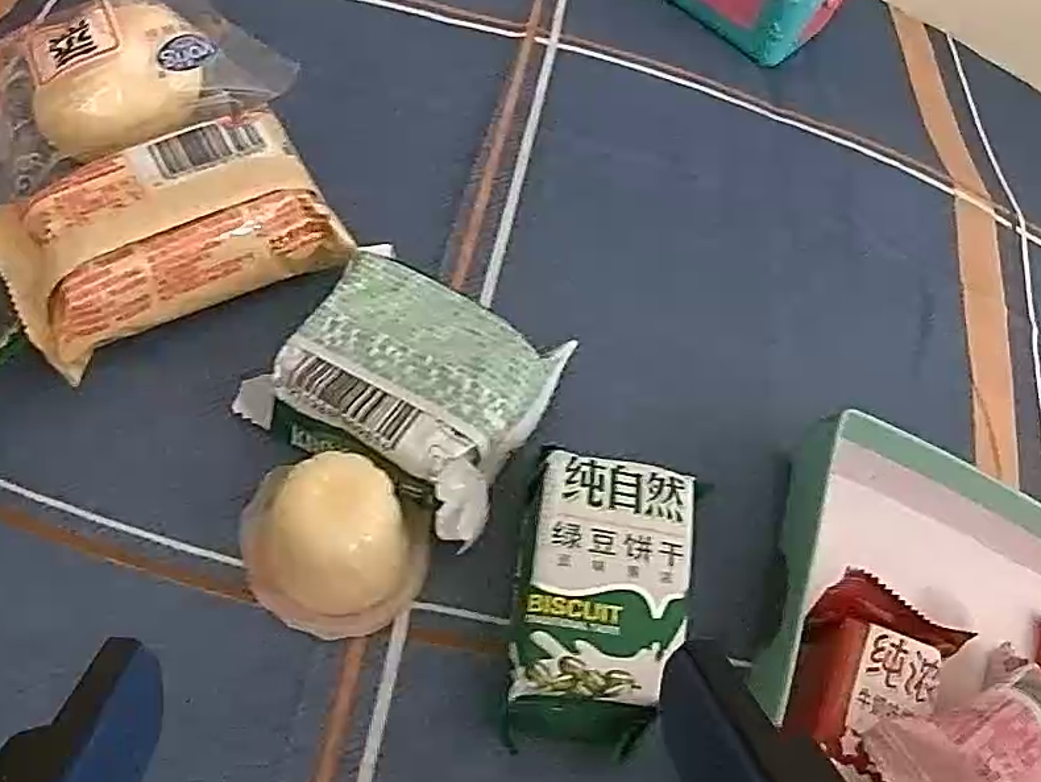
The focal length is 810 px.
Which way should the camera pan to push the round cream bun further from the centre of the view, left or right?
=> right
To hold on to the round cream bun with a single half-width crop, which side should I cut away, right or left?
=> right
Looking from the camera, where would a wedge on the green biscuit packet at (602, 590) stop it from drifting sideways into the mint green packet at (411, 365), right or left?
=> left
If the green biscuit packet at (602, 590) were packed so it is in the same image column as the mint green packet at (411, 365), would that mean pushing it right?
=> no
